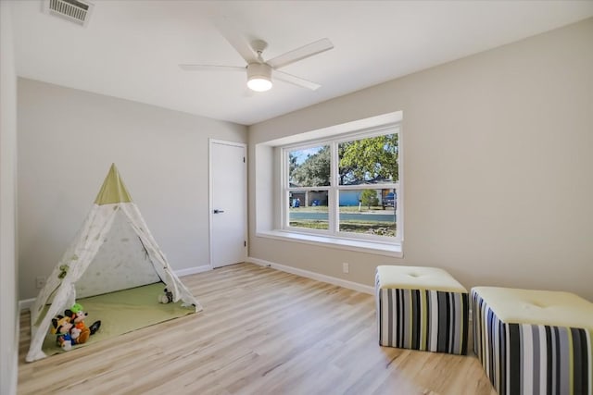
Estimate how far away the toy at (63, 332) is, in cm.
219.3
